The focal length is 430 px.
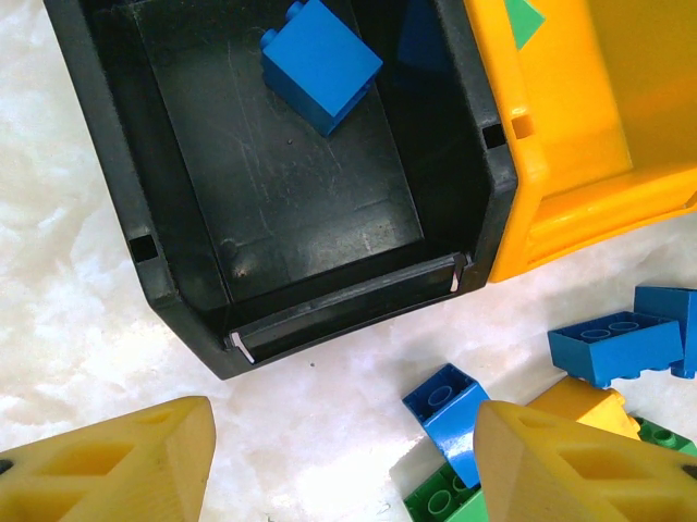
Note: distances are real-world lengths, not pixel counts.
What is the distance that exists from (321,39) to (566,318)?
7.24 inches

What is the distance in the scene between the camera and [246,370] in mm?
173

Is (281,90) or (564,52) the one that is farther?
(564,52)

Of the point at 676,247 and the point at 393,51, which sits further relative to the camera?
the point at 676,247

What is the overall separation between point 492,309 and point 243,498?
156 mm

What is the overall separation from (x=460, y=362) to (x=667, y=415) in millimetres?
127

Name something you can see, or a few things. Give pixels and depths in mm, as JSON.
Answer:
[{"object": "black bin", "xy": [295, 196], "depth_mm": 203}]

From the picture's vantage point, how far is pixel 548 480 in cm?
6.3

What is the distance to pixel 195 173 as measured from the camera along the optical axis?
197mm

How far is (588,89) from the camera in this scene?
0.222 m

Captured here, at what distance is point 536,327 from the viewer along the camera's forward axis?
0.739ft

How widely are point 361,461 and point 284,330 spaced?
93 millimetres

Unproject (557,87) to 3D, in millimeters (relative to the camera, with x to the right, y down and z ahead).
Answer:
(111, -92, 219)

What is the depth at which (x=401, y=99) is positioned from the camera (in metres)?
0.185

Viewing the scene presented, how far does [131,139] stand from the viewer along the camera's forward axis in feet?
0.415

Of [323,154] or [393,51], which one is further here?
[323,154]

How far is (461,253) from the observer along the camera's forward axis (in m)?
0.171

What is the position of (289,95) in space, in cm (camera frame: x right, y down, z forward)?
(-2.3, -7.5, 18.8)
